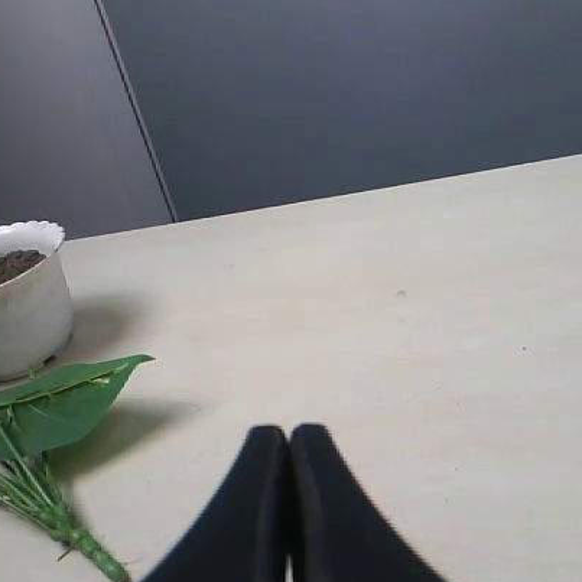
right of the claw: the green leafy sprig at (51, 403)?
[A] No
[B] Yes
[A]

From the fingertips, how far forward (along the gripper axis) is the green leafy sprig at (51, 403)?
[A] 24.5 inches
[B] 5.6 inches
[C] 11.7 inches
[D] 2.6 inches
[C]

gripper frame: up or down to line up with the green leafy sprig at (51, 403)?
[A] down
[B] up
[A]

